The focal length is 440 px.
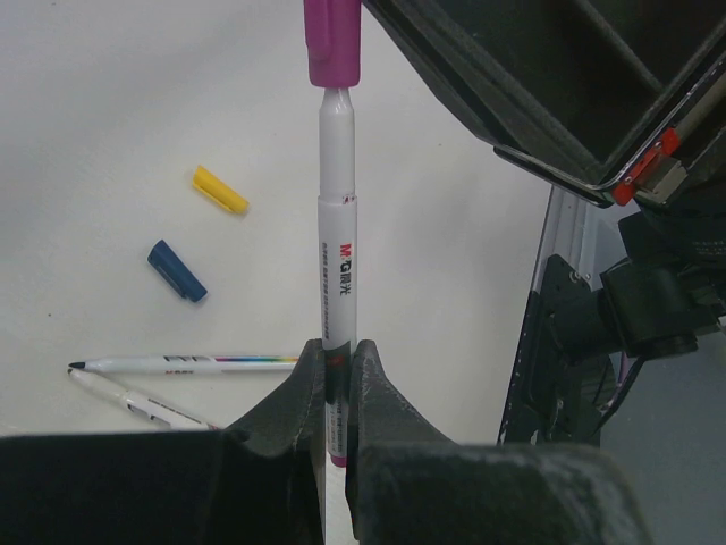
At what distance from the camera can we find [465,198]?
1.557ft

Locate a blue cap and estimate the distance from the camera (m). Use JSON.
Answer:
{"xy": [177, 270], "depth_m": 0.262}

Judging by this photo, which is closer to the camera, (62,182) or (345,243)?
(345,243)

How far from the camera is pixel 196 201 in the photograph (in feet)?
0.969

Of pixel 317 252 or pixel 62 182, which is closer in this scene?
pixel 62 182

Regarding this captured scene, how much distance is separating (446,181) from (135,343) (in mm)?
337

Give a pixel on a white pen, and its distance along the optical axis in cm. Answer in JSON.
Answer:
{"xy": [335, 261], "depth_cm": 11.2}

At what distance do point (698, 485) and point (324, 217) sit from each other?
2.099ft

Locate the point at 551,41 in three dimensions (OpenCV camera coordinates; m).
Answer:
(0.037, -0.048, 0.089)

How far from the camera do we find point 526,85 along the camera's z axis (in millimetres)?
91

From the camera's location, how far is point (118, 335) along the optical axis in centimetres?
24.0

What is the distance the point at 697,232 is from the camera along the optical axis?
167 millimetres

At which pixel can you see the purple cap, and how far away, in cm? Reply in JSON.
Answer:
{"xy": [334, 44], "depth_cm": 8.9}

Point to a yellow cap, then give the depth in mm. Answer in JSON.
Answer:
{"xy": [219, 190], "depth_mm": 298}

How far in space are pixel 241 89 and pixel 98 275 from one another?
191mm

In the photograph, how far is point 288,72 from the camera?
15.41 inches

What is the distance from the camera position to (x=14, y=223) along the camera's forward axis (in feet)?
0.758

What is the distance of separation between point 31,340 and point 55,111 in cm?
14.1

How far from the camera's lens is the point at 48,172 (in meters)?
0.250

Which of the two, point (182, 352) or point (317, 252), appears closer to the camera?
point (182, 352)

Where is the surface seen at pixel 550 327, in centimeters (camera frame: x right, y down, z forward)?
(18.8, 5.3, 45.4)
